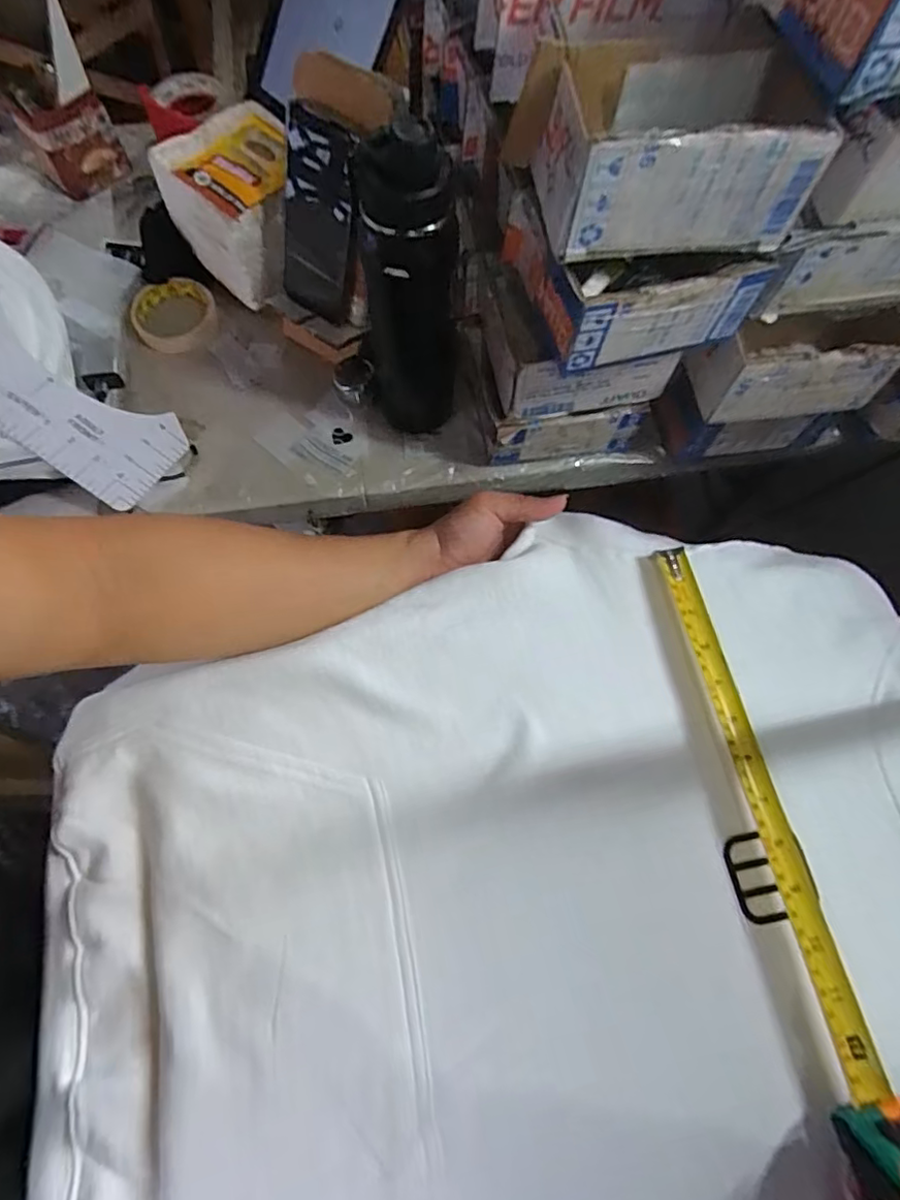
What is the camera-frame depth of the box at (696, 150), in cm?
37.8
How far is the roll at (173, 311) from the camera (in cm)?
66.6
